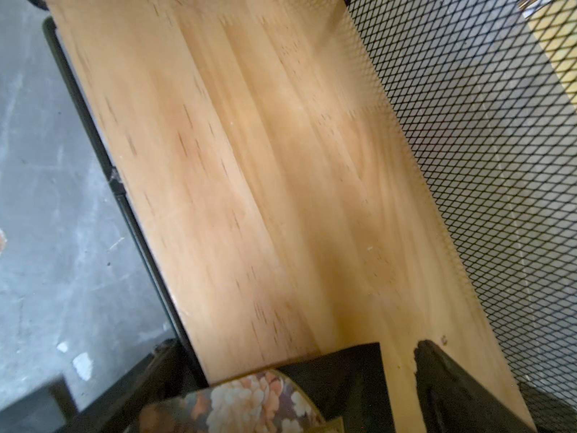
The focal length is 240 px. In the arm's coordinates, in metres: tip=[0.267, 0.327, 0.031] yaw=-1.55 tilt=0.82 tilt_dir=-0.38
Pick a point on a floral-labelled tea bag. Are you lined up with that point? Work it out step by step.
Floral-labelled tea bag: at (240, 405)
Where the gripper would land, going straight down: (285, 351)
Gap right in the image ≈ -0.022 m
Gap up in the image ≈ -0.010 m
Image right, in the arm's axes = (cos(yaw), sin(yaw)) = (cos(-1.55), sin(-1.55)) = (0.021, -1.000)
Image up, in the arm's axes = (-sin(yaw), cos(yaw)) = (1.000, 0.021)
Move = gap right · image right + gap up · image up = -0.022 · (0.021, -1.000) + (-0.010) · (1.000, 0.021) = (-0.010, 0.022) m
Target = tip + move = (0.267, 0.327) + (-0.010, 0.022) = (0.257, 0.349) m
Distance to move = √((-0.010)² + 0.022²) = 0.024 m
Lined up (within 0.02 m)? 0.024 ≥ 0.02, so no
